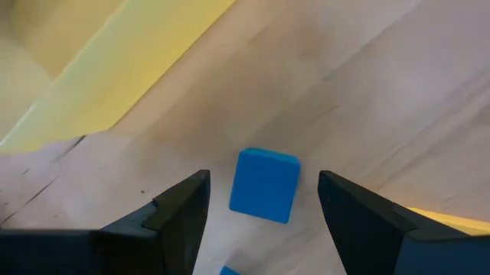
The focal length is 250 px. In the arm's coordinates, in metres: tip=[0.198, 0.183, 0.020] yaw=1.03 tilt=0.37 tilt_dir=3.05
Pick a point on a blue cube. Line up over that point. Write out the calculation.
Blue cube: at (263, 186)
Spot straight below the gripper: (272, 175)
Offset right in the image: about -0.004 m
Offset up in the image: about -0.006 m
Image right, in the arm's axes = (cos(yaw), sin(yaw)) = (cos(1.03), sin(1.03)) = (0.515, 0.857)
Image up, in the arm's axes = (-sin(yaw), cos(yaw)) = (-0.857, 0.515)
Move = offset right * image right + offset up * image up = -0.004 * (0.515, 0.857) + (-0.006) * (-0.857, 0.515) = (0.003, -0.007) m
Goal = tip + move = (0.198, 0.183) + (0.003, -0.007) = (0.201, 0.176) m
Distance to move = sqrt(0.003^2 + (-0.007)^2) = 0.008 m
Lined up before the move (within 0.02 m)? 0.008 < 0.02, so yes
